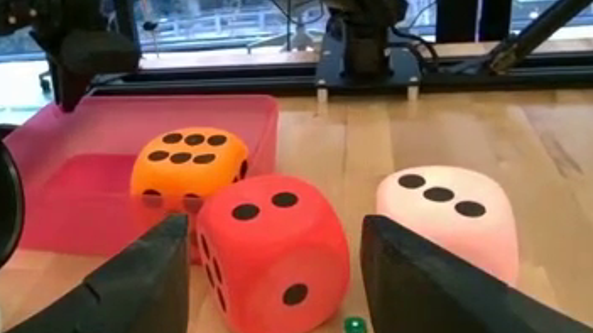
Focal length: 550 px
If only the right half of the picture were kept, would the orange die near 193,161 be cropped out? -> yes
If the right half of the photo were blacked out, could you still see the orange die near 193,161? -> yes
